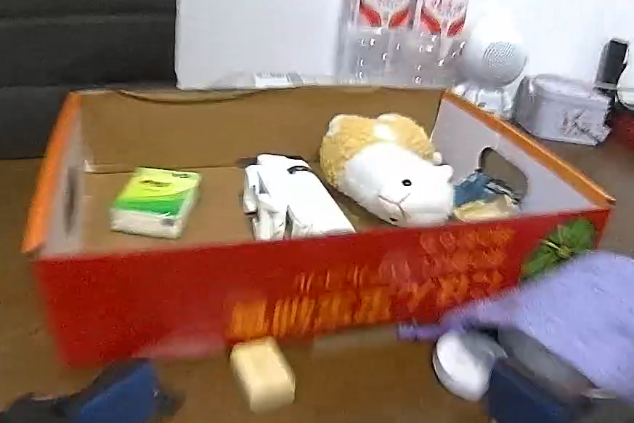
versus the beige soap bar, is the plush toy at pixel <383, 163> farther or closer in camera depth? farther
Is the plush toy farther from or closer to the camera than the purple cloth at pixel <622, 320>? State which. farther
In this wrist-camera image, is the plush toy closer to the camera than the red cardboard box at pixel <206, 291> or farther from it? farther
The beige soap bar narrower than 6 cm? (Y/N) Y.
